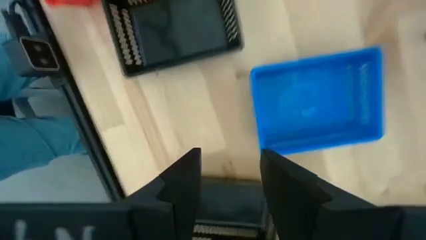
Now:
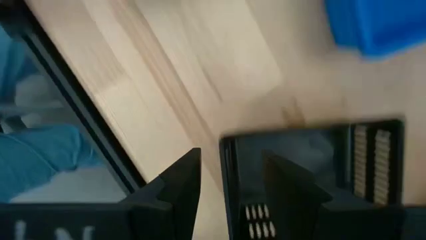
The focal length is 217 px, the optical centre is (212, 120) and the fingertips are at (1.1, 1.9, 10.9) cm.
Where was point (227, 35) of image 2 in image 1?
[193, 109]
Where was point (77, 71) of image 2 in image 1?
[92, 113]
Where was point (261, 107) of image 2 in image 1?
[209, 160]
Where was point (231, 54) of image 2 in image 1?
[195, 122]
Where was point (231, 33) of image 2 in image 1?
[196, 109]
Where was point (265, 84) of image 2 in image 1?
[214, 145]
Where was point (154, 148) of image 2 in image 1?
[134, 173]
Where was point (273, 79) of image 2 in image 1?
[219, 144]
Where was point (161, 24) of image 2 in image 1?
[152, 93]
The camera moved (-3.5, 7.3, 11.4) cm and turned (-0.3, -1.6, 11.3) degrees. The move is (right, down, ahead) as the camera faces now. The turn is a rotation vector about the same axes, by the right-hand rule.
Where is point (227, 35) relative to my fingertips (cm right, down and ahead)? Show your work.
In image 1: (193, 109)
Lens distortion: small
Without the rotation = (193, 109) rotated by (0.3, 1.6, -11.3) degrees = (197, 111)
Shift in y = 111 - 35 = 76 px
Pixels from centre = 111 - 120 = -9 px
Depth = (focal length × move down - pixels from centre × move ahead) / shift = (217 × 7.3 - (-9) × 11.4) / 76 = (1584.1 - (-102.6)) / 76 = 1686.7 / 76 = 22.2 cm
Right of the camera ≈ 1.6 cm
Down from the camera ≈ -8.8 cm
From the fingertips = (right, down, depth) - fingertips = (1.6, -8.8, 22.2) - (1.1, 1.9, 10.9) = (0.5, -10.7, 11.3) cm
Between the fingers? no
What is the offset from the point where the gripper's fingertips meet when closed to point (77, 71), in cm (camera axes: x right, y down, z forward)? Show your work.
In image 1: (92, 113)
Lens distortion: small
Without the rotation = (92, 113) rotated by (0.3, 1.6, -11.3) degrees = (101, 135)
Shift in y = 135 - 71 = 64 px
Pixels from centre = 135 - 120 = 15 px
Depth = (focal length × move down - pixels from centre × move ahead) / shift = (217 × 7.3 - 15 × 11.4) / 64 = (1584.1 - 171) / 64 = 1413.1 / 64 = 22.1 cm
Right of the camera ≈ -14.0 cm
Down from the camera ≈ -5.1 cm
From the fingertips = (right, down, depth) - fingertips = (-14.0, -5.1, 22.1) - (1.1, 1.9, 10.9) = (-15.1, -7.0, 11.2) cm
Between the fingers? no
